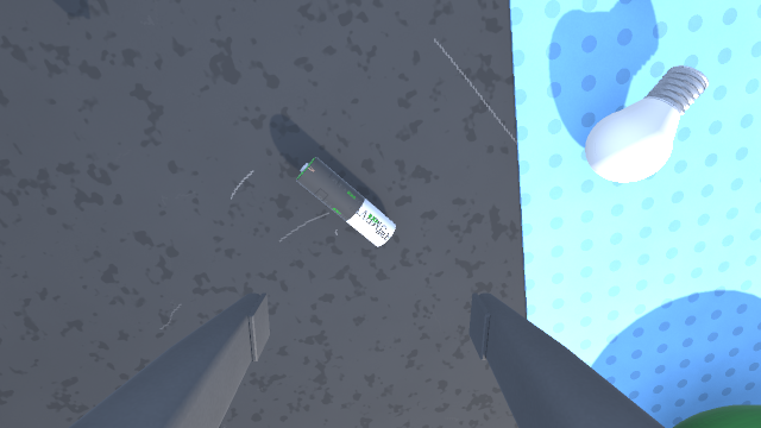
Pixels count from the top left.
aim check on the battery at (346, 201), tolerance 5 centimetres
yes
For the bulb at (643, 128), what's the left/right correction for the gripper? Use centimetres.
right: 11.3 centimetres
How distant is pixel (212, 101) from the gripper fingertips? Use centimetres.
11.3 centimetres
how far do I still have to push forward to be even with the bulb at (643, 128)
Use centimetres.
4.2 centimetres
